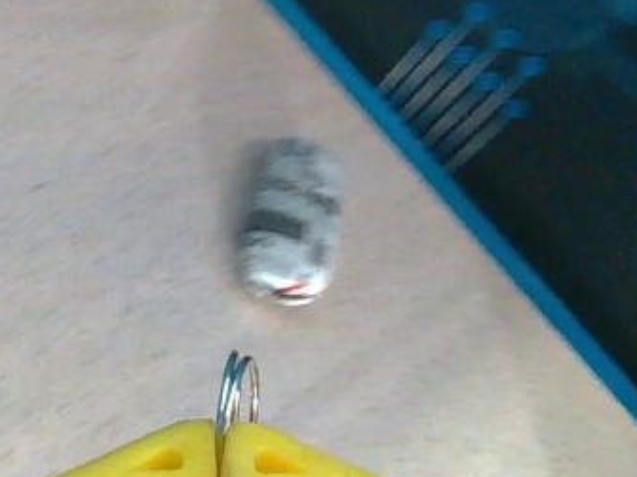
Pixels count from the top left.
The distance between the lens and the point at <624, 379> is 0.750 metres.
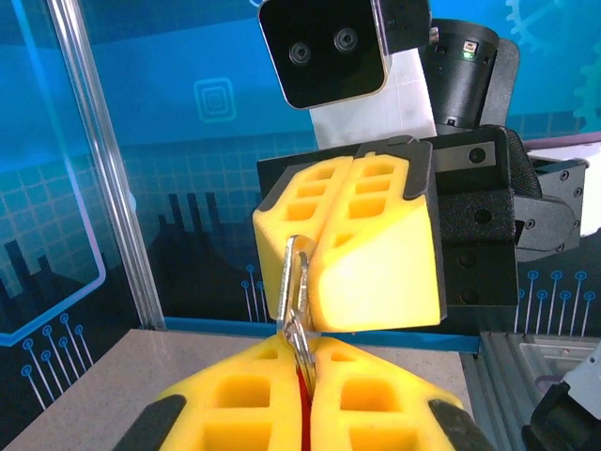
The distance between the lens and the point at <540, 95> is 0.543 metres.
